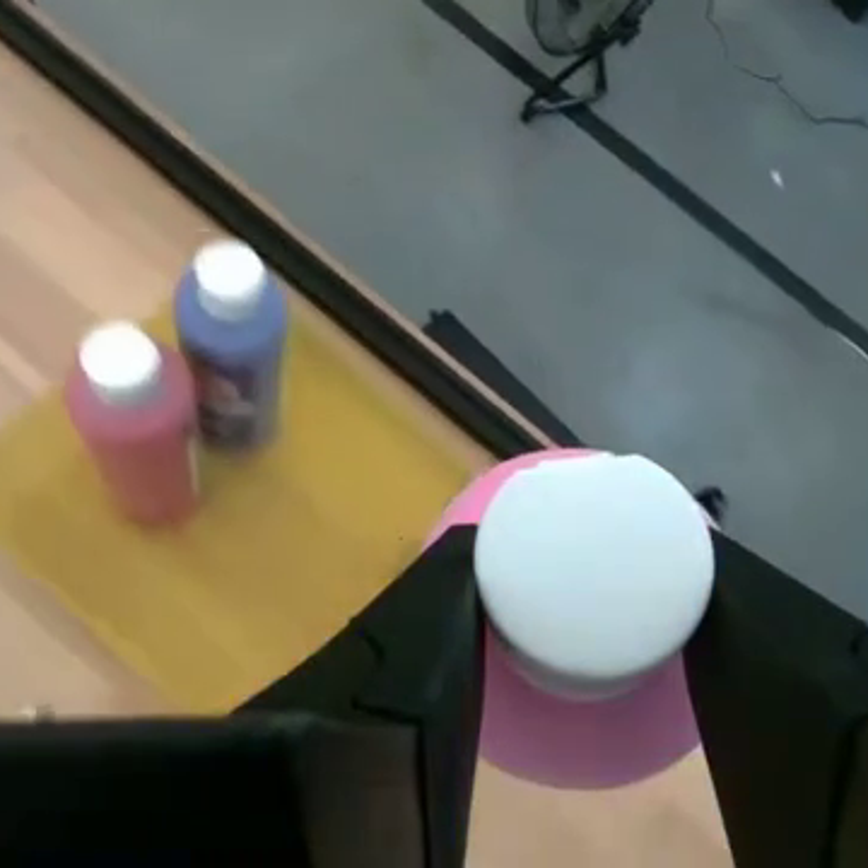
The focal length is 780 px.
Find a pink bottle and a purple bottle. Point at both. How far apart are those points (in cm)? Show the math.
Pink bottle: pixel (128, 394), depth ≈ 30.3 cm
Purple bottle: pixel (232, 309), depth ≈ 33.5 cm
Offset in the image plane ≈ 4.7 cm
Depth offset = 33.5 - 30.3 = 3.2 cm
Total distance = √(offset in the image plane² + depth offset²) = √(4.7² + 3.2²) = 5.7 cm
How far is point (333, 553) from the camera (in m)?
0.46
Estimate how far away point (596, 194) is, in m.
1.78
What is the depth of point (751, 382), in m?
1.71
